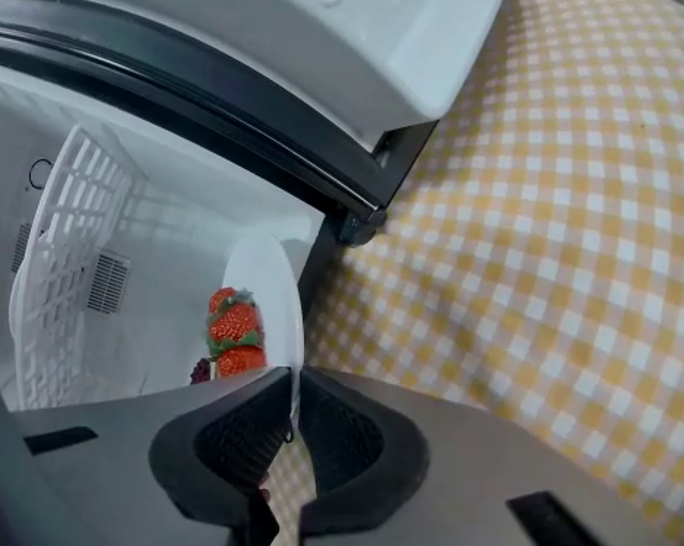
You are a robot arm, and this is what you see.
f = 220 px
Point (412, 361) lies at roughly 6 inches from the camera.
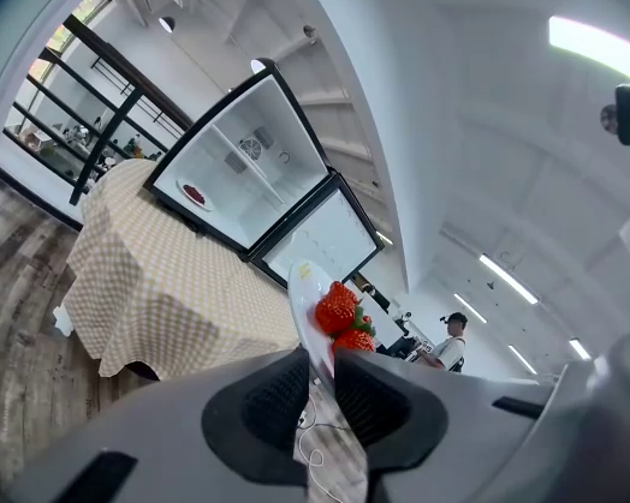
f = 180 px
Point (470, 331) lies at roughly 157 inches from the camera.
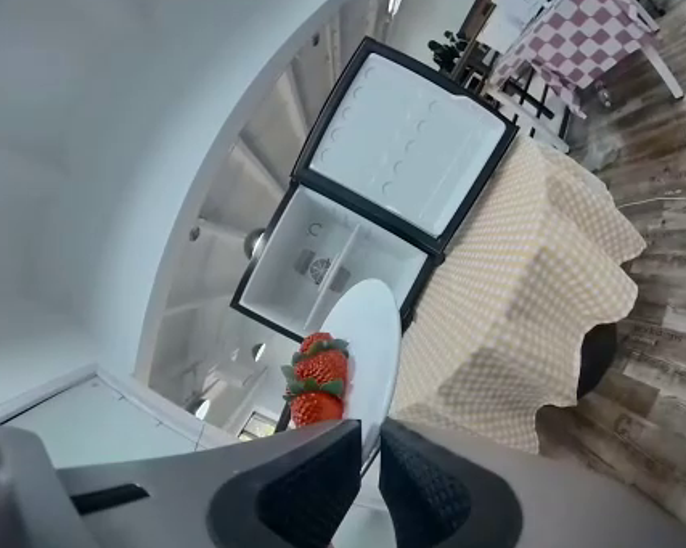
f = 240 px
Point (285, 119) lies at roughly 161 inches from the camera.
